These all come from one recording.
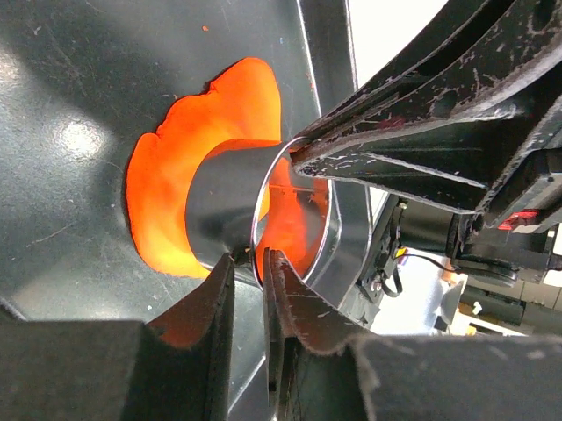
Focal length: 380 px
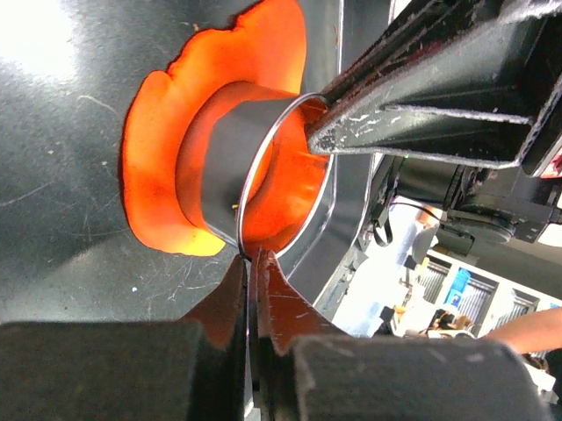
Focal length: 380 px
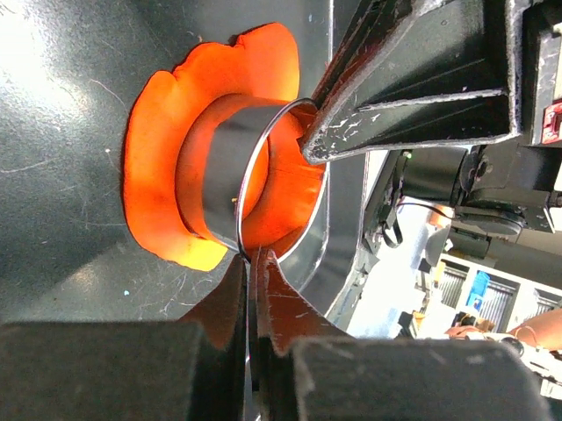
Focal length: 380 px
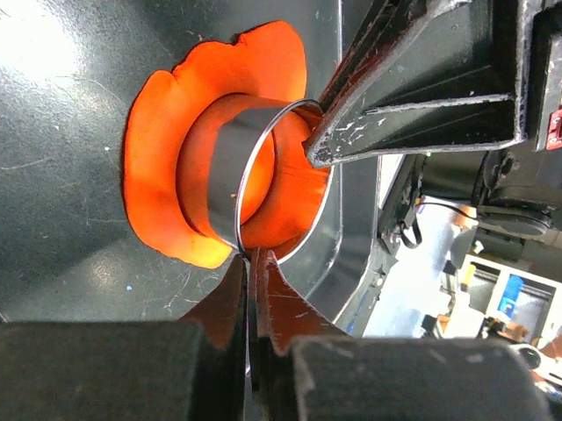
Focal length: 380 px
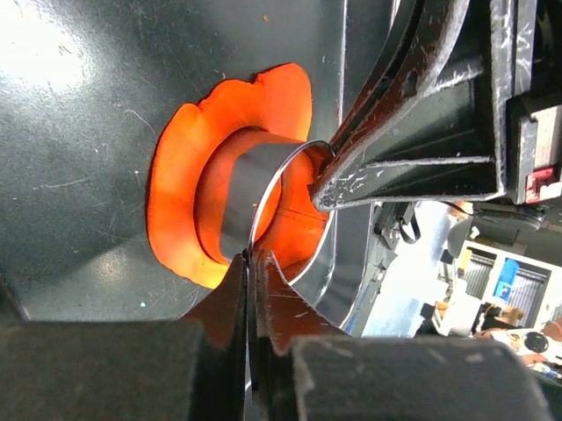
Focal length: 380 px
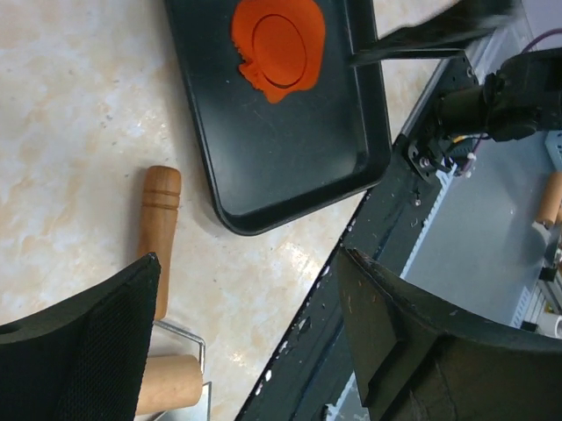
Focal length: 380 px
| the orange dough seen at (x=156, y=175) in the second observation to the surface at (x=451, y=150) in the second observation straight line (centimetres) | 11.4 |
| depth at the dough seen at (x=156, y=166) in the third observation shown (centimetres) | 13.3 |
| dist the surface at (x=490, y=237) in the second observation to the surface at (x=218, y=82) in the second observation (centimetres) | 31.2 |
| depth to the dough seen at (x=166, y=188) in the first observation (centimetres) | 16.7 |
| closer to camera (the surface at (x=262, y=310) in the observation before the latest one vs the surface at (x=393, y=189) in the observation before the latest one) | surface at (x=262, y=310) in the observation before the latest one |
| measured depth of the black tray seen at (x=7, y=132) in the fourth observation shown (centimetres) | 9.5 |
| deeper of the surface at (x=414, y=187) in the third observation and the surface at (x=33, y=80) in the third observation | surface at (x=414, y=187) in the third observation |
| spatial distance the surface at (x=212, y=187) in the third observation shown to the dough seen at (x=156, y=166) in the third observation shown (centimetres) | 2.1 |
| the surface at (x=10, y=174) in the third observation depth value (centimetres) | 9.4 |
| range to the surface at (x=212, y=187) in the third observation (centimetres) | 13.5 |
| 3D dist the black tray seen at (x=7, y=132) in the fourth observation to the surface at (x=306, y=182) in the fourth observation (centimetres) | 13.0 |
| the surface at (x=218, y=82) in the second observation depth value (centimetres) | 14.1 |
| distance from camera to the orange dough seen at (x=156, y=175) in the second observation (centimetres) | 13.1 |
